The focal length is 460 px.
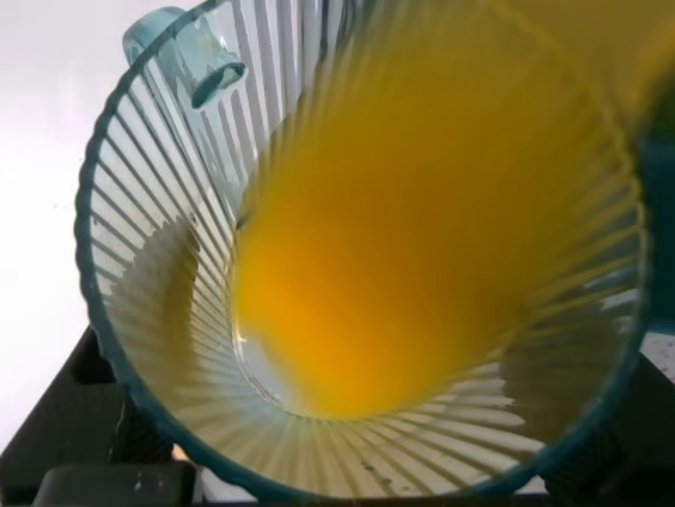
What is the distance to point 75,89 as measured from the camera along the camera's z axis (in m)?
0.28

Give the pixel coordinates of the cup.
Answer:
[180, 268]

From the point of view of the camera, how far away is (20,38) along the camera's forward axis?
23.4 cm

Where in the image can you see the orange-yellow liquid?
(421, 241)

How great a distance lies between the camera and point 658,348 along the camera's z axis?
0.22 m

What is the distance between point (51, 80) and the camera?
262mm

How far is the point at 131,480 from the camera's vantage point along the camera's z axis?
2.32 inches

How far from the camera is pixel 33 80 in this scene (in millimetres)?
256
